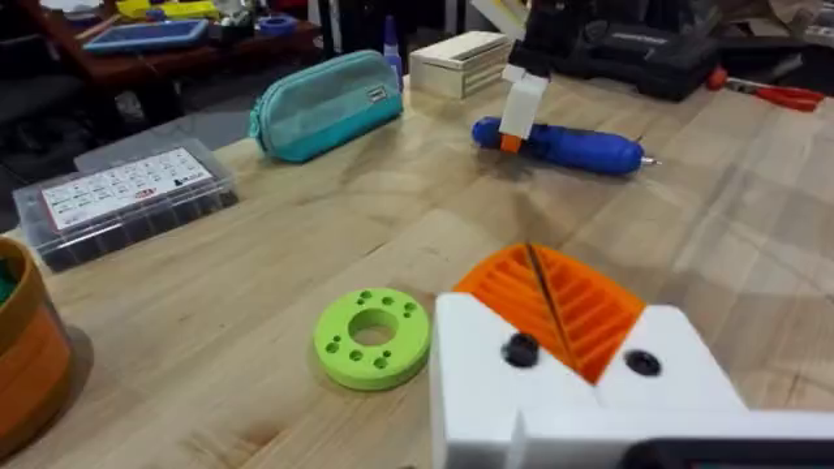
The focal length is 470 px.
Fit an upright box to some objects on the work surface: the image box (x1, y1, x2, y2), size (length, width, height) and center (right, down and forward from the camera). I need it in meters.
- green plastic disc: [314, 288, 430, 391]; [0.085, 0.084, 0.022]; [-0.033, 0.082, 0.362] m

